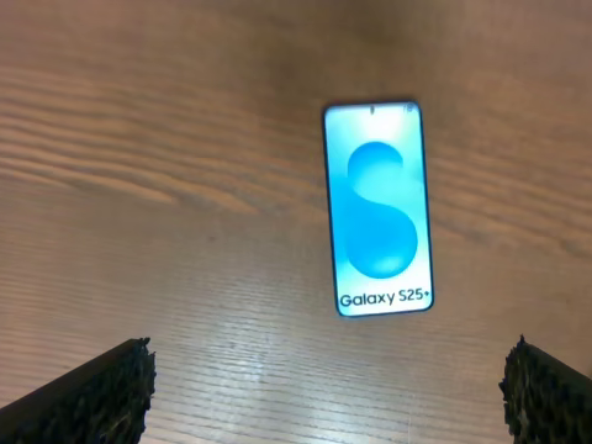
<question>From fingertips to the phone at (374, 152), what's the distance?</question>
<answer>About 22.6 cm</answer>
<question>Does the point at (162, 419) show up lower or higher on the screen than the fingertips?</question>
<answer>Lower</answer>
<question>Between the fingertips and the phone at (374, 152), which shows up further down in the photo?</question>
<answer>The fingertips</answer>
